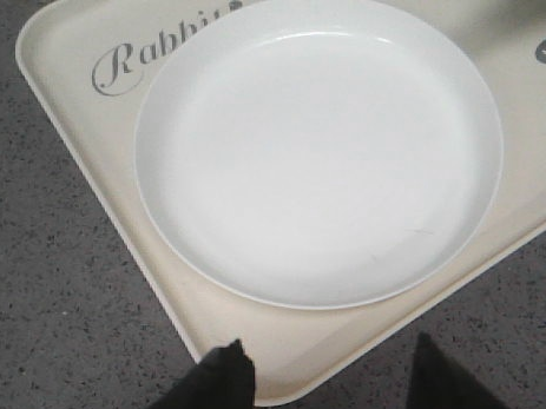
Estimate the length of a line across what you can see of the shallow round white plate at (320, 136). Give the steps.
Actual size: about 18.5 cm
Edges: (136, 154), (501, 154)
Apparent size = 501 - 136 = 365 px
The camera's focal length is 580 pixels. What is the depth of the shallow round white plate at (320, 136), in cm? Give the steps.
Depth = focal length * actual size / apparent size = 580 * 18.5 / 365 = 29.4 cm
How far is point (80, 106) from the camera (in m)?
0.321
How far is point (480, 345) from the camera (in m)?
0.271
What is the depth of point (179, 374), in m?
0.266
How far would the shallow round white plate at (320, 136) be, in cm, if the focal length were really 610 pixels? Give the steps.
Depth = focal length * actual size / apparent size = 610 * 18.5 / 365 = 30.9 cm
